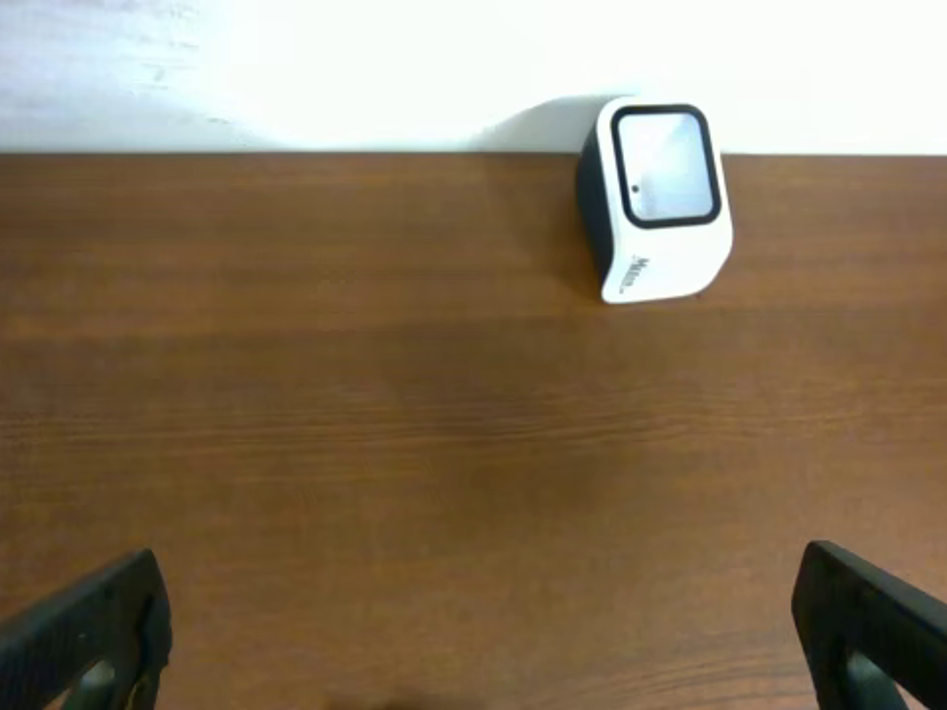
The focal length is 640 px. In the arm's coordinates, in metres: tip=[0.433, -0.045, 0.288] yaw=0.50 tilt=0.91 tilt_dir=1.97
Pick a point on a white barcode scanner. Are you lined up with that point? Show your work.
White barcode scanner: pixel (652, 198)
Going straight down, the gripper lands at: (407, 644)
Error right in the picture ≈ 0.146 m
Error up in the picture ≈ 0.282 m
Picture right, in the arm's axes = (cos(yaw), sin(yaw)) = (cos(0.50), sin(0.50)) = (0.878, 0.479)
Picture up, in the arm's axes = (-sin(yaw), cos(yaw)) = (-0.479, 0.878)
Move = error right × picture right + error up × picture up = 0.146 × (0.878, 0.479) + 0.282 × (-0.479, 0.878) = (-0.007, 0.318) m
Goal = tip + move = (0.433, -0.045) + (-0.007, 0.318) = (0.426, 0.273) m
Length of the move = √((-0.007)² + 0.318²) = 0.318 m
Lined up (within 0.02 m)? 0.318 ≥ 0.02, so no
